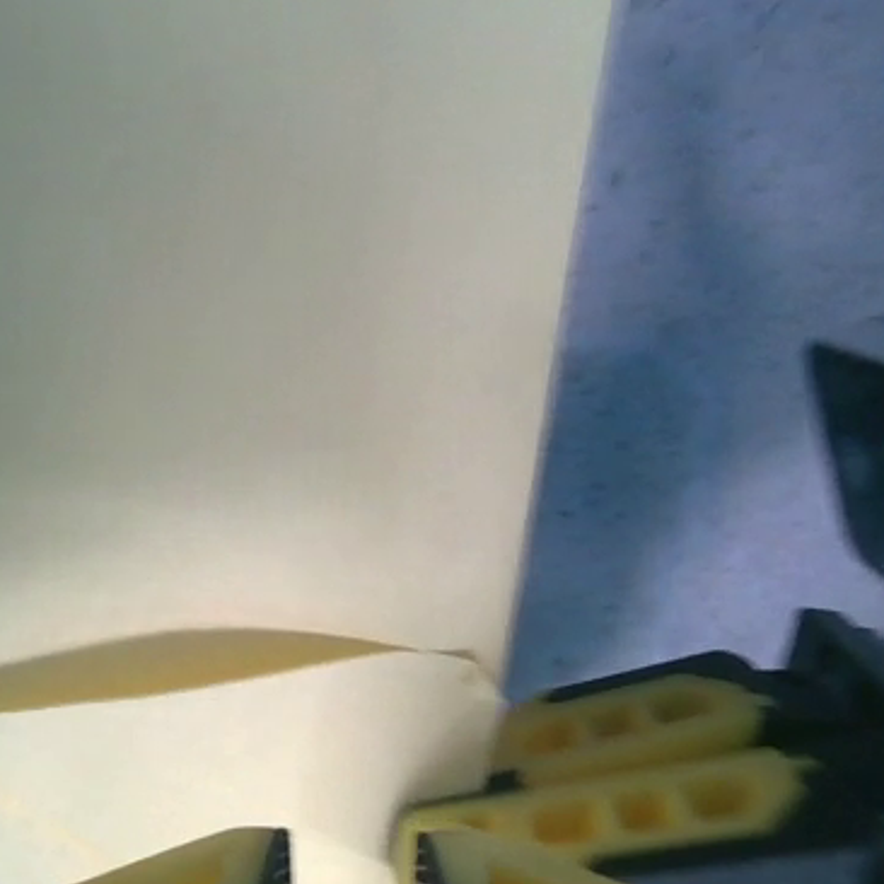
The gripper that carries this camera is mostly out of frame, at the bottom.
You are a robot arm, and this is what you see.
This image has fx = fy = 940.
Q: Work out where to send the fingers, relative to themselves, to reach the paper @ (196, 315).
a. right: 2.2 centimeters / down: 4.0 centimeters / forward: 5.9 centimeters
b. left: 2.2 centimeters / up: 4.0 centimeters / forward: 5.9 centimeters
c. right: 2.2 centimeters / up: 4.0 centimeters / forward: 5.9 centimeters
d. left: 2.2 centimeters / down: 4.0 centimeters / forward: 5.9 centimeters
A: b.
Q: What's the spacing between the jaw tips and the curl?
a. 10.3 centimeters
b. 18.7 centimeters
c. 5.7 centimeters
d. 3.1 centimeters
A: c.
